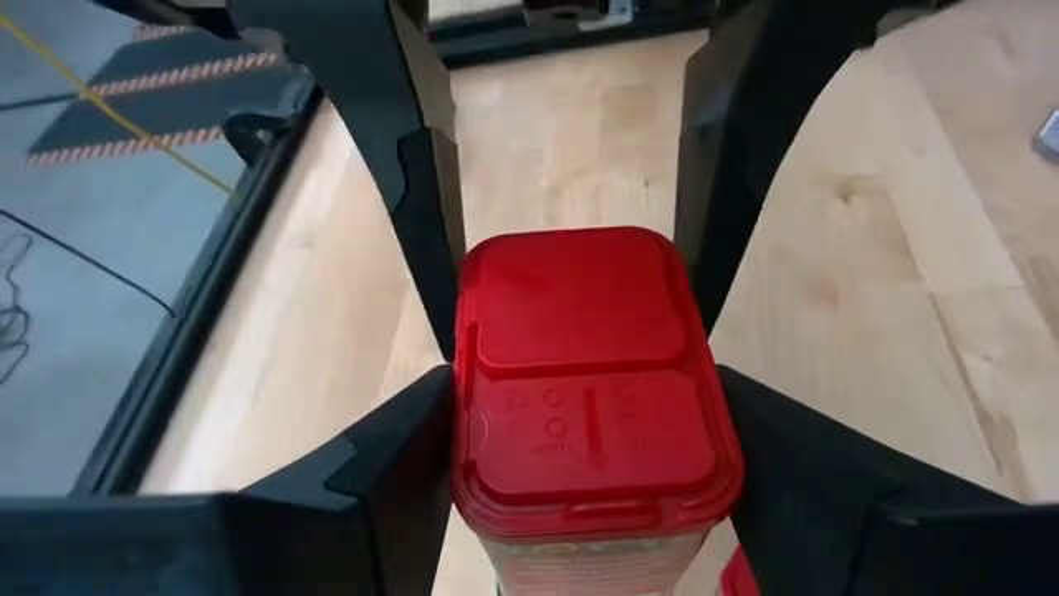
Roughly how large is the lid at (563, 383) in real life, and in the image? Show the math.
True span ≈ 4.4 cm
Endpoints: (459, 383), (718, 383)
Apparent span = 718 − 459 = 259 px
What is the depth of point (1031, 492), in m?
0.238
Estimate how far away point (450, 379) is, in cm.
9.6
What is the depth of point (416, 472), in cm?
7.2
